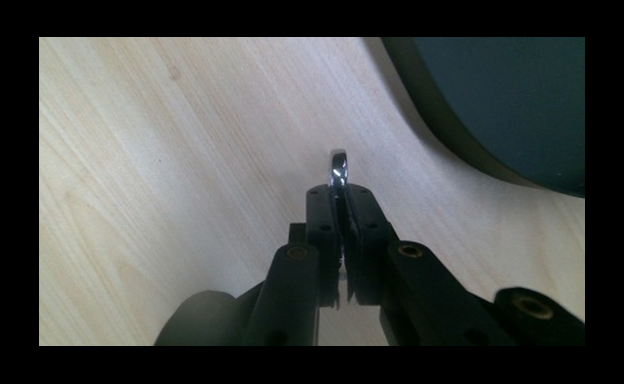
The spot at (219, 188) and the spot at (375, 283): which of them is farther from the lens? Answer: Probably the spot at (219, 188).
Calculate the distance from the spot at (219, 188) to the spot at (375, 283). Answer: Close to 3.5 in.
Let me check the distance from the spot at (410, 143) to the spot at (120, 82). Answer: They're about 5.5 in apart.
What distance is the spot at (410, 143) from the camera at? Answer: Estimated at 5.0 in.
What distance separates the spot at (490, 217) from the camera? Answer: I'd say 5.2 in.
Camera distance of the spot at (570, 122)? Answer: Depth: 4.8 in.
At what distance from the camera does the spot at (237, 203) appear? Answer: It's roughly 5.4 in from the lens.
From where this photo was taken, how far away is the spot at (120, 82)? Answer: Roughly 5.1 in from the viewpoint.
